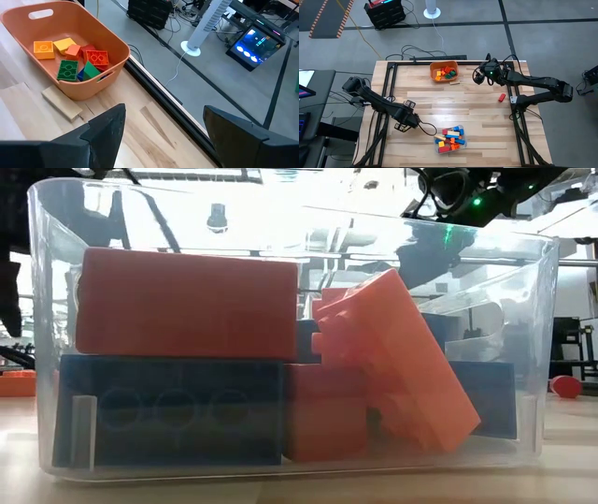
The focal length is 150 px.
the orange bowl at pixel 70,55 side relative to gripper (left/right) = left
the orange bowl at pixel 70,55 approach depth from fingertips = 20.9 cm
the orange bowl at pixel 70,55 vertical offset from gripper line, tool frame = up 0.4 cm
